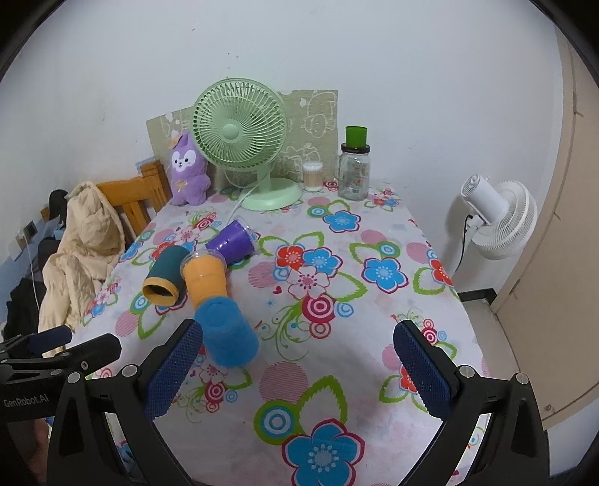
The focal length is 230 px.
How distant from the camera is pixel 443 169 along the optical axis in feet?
2.078

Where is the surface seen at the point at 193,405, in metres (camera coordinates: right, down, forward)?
(-0.128, 0.185, 0.218)

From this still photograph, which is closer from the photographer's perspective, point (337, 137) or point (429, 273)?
point (429, 273)

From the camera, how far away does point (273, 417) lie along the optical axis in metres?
0.212

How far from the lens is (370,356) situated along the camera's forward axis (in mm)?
263

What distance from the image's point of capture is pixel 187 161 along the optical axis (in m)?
0.563

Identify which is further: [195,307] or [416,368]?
[195,307]

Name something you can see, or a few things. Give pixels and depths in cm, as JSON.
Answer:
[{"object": "blue cup", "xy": [227, 335], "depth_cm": 22.3}, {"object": "purple cup", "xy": [232, 244], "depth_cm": 38.2}, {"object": "teal cup", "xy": [167, 275], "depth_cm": 32.8}, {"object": "orange cup", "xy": [205, 279], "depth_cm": 30.9}]

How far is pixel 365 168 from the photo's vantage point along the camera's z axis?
517 millimetres

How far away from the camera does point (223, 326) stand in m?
0.223

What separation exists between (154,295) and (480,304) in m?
1.578

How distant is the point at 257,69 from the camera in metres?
0.469

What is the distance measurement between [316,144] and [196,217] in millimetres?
398

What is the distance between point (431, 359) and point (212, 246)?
0.369 m

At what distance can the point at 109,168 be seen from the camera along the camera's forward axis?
2.040ft

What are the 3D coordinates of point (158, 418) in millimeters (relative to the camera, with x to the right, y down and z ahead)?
(-176, 207, 197)

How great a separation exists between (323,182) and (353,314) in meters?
0.429

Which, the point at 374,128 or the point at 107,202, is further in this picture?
the point at 107,202
